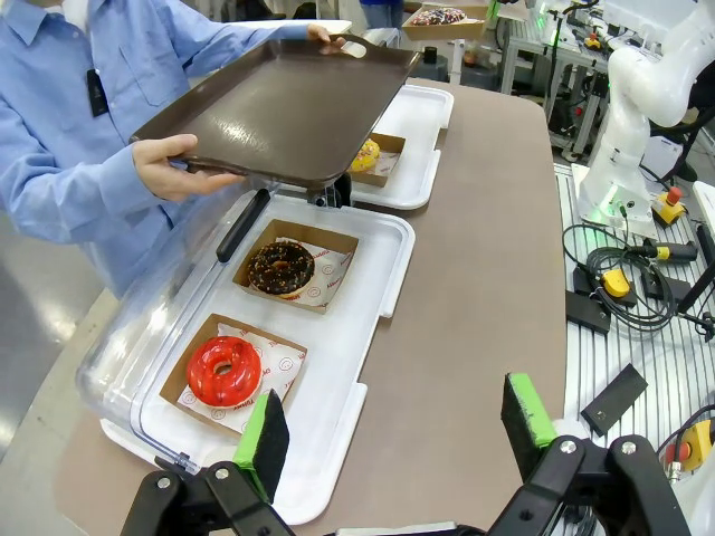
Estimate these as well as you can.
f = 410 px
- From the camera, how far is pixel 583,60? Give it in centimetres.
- 176.7 centimetres
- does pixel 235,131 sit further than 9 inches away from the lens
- Yes
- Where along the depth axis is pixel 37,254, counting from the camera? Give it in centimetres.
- 172.4 centimetres
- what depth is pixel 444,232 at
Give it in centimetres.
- 63.3 centimetres
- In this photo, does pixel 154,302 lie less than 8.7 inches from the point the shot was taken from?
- No
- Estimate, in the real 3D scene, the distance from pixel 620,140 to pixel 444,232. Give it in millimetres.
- 524 millimetres
